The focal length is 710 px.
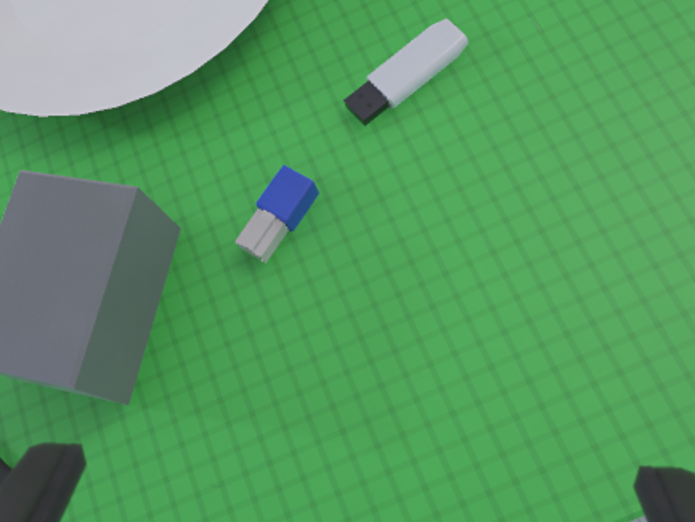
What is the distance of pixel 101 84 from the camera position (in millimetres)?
276

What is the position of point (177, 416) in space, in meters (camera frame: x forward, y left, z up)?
(0.242, 0.059, -0.054)

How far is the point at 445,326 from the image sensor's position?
23.7cm

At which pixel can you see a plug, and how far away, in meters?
(406, 71), 0.263 meters

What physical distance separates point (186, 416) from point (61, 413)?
0.156 feet

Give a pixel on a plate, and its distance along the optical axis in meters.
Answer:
[76,16], 0.303 meters

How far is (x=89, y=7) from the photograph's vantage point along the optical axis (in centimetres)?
30.3

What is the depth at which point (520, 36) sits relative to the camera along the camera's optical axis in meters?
0.269

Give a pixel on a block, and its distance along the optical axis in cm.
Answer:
(69, 286), 22.1 cm

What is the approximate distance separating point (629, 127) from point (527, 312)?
0.075 m

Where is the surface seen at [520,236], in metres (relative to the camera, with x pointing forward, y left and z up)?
(0.243, -0.059, 0.008)

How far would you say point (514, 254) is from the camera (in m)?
0.241

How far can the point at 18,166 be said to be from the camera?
0.944 feet

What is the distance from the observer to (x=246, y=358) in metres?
0.245

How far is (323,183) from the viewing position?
26.2 cm
